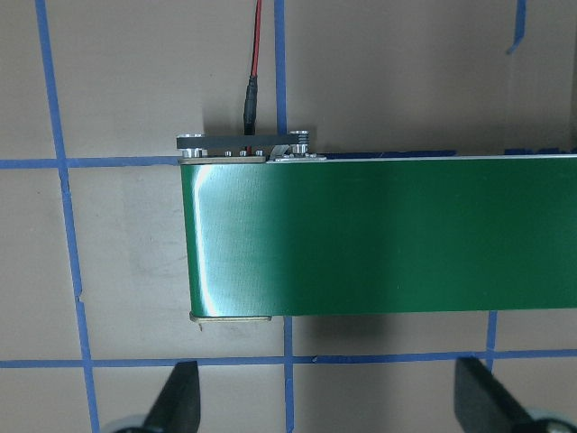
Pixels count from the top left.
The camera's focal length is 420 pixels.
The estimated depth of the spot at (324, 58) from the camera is 42.9 cm.
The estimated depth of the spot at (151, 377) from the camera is 50.3 cm.
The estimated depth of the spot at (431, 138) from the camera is 44.6 cm.
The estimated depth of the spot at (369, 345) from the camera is 49.5 cm.
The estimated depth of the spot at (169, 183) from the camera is 45.5 cm.
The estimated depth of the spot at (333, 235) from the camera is 39.3 cm.
